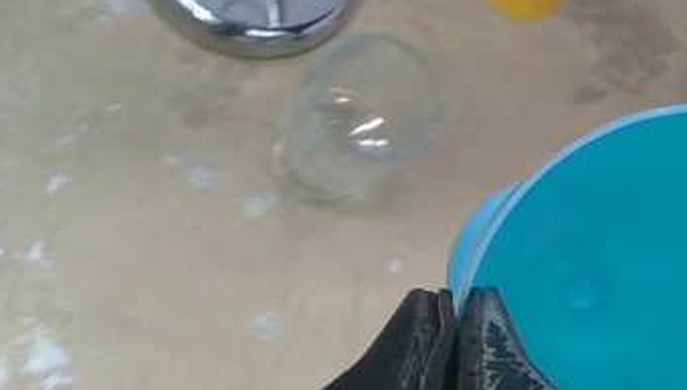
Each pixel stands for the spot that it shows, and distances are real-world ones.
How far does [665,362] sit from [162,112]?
0.384 meters

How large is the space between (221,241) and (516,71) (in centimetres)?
23.2

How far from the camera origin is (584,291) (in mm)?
193

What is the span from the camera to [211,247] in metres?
0.508

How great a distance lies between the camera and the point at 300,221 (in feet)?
1.721

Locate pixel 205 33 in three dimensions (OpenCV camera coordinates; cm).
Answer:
(-7.8, -9.5, 52.6)

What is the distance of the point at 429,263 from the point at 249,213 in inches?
4.46

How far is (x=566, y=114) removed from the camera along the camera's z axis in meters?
0.596

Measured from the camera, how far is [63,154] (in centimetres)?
50.0

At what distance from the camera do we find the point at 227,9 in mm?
523

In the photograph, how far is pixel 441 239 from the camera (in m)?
0.548

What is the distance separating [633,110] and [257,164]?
0.916ft

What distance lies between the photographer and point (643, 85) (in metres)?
0.621

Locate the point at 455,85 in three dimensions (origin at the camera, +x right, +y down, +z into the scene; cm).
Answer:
(7.6, -7.3, 57.7)

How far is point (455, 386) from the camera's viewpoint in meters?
0.105

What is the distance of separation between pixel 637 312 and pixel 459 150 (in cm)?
38.0

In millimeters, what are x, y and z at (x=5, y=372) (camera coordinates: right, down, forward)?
(-163, 87, 468)

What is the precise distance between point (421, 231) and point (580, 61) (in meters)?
0.182
